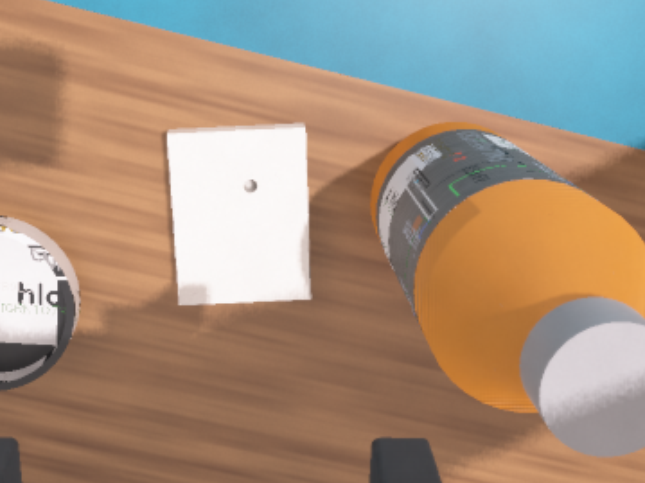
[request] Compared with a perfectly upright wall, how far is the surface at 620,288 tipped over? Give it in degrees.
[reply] 30°
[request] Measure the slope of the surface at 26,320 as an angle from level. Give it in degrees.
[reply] 0°
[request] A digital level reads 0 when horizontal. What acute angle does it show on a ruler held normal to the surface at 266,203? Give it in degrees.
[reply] 90°
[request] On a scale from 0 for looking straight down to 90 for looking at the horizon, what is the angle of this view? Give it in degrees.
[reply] 19°
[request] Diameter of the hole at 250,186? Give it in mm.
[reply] 5mm
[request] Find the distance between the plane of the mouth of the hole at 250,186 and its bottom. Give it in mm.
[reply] 7mm
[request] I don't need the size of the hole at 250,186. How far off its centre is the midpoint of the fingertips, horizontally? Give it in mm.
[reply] 18mm
